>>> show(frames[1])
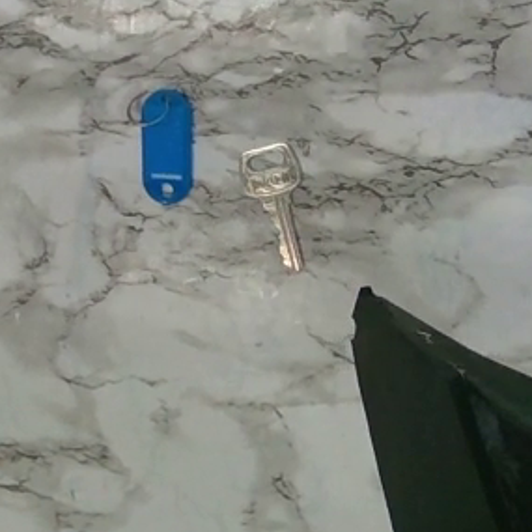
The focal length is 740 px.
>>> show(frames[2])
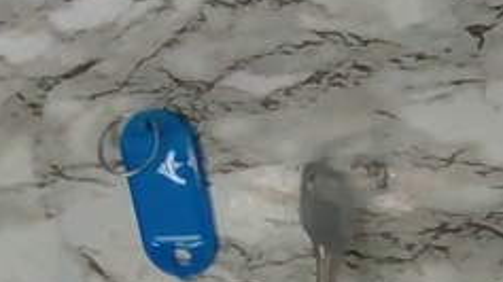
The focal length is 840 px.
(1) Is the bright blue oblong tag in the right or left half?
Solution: left
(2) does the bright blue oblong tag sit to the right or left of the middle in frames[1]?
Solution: left
